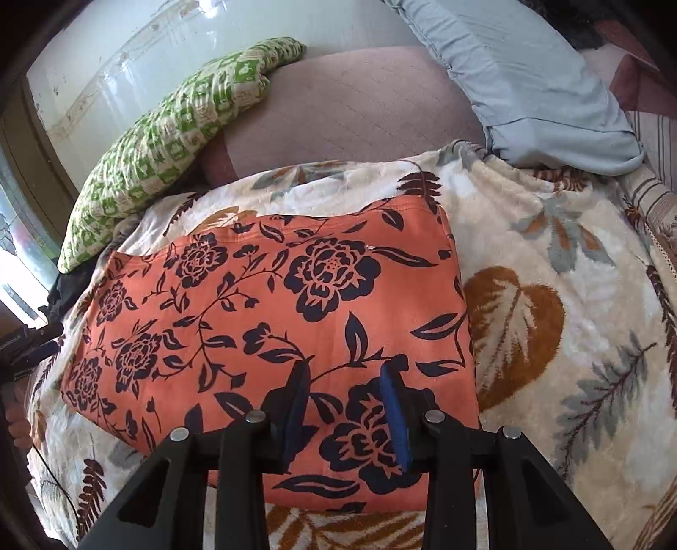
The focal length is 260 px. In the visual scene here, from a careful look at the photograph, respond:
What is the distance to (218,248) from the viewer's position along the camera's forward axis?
0.265 meters

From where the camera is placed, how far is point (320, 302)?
188mm

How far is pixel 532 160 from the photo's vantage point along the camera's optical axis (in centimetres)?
23.9

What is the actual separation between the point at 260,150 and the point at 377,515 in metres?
0.507

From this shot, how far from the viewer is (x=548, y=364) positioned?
0.155 meters

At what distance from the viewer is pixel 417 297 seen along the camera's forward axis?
0.550 ft

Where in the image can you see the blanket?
(571, 274)

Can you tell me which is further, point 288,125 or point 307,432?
point 288,125

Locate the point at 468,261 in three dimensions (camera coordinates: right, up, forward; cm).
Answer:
(12.0, 3.5, 22.8)

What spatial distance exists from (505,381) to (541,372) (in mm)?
35

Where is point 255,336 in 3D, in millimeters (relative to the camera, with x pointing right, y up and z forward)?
(-68, -29, 193)

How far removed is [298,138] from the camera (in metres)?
0.376

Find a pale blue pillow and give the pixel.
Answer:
(528,79)

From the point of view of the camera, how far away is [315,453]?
5.28 inches

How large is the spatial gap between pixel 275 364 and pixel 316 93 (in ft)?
1.368

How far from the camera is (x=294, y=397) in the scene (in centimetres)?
8.6

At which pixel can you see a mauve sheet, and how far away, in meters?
[350, 115], 0.348 meters

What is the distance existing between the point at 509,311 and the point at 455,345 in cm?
8.5

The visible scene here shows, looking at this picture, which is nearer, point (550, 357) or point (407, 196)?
point (550, 357)

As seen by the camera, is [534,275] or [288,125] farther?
[288,125]
